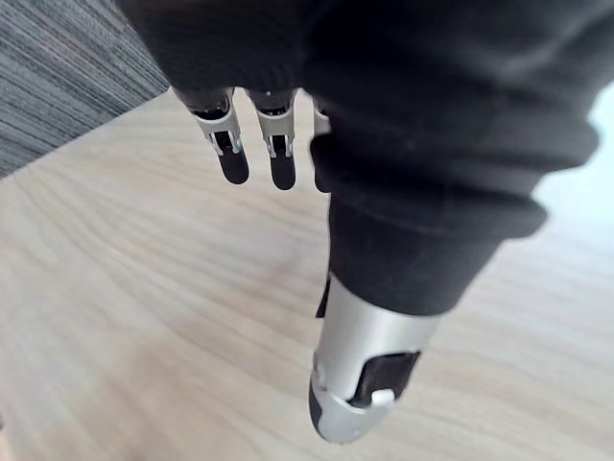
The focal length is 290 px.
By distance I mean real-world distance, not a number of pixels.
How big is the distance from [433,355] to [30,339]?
339 mm

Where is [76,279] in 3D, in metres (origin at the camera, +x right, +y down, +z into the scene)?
(-0.245, 0.041, 0.297)

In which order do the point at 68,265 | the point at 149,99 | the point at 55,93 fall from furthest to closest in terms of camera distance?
the point at 149,99 → the point at 55,93 → the point at 68,265

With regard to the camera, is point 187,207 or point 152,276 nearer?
point 152,276

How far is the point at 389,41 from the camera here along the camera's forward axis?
0.128ft

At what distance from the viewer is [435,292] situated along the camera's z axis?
5.4 cm

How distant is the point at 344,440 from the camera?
0.079 meters

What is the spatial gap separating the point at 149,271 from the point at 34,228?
239mm

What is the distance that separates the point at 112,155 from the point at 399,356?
1.864 feet

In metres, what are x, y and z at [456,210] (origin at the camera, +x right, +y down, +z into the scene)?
(0.022, -0.004, 0.046)

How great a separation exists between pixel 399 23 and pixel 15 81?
688 millimetres

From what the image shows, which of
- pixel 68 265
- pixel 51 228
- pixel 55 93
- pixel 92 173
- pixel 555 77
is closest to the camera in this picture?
pixel 555 77

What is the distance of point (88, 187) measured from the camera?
424 millimetres

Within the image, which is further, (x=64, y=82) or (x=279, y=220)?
(x=64, y=82)

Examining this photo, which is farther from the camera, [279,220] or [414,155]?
[279,220]

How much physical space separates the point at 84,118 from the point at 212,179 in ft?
1.293

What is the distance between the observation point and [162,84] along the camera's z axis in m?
0.639

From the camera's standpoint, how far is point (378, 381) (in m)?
0.065

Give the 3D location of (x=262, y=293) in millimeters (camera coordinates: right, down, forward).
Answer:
(-42, 43, 229)

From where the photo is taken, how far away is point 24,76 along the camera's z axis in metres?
0.466

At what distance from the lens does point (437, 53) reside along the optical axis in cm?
3.7

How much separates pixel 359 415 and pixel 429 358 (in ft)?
0.395

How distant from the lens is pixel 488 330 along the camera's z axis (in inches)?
6.77
